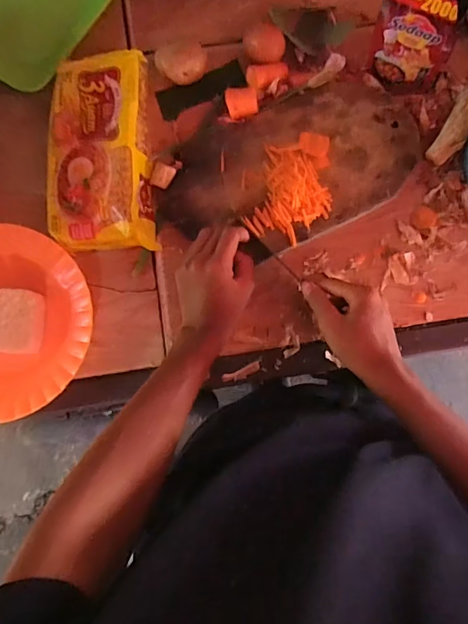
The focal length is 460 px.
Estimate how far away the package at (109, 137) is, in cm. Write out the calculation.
Opposite edges: (94, 55), (106, 250)
Actual size ~ 22.6 cm
Size in the image = sqrt((106 - 94)**2 + (250 - 55)**2) = 195 px
Depth = focal length * actual size / size in the image = 460 * 22.6 / 195 = 53.3 cm
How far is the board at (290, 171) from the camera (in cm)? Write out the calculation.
Opposite edges: (159, 219), (406, 108)
Actual size ~ 32.3 cm
Size in the image = sqrt((406 - 159)**2 + (219 - 108)**2) = 271 px
Depth = focal length * actual size / size in the image = 460 * 32.3 / 271 = 54.8 cm
